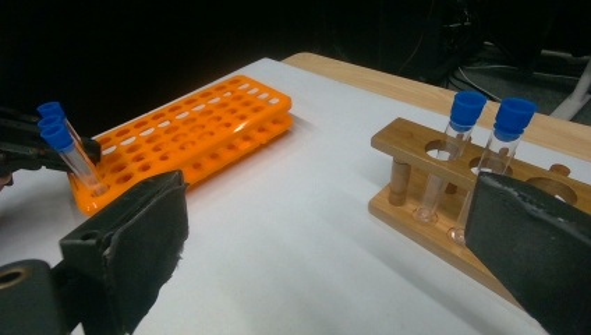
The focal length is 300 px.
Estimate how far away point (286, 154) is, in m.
0.360
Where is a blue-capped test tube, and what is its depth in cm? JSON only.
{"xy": [469, 101], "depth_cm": 16.9}
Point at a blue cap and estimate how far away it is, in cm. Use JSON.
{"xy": [517, 109], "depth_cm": 15.6}
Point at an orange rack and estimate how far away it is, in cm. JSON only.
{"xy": [194, 136], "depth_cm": 32.9}
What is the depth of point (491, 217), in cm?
7.7
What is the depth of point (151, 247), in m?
0.069
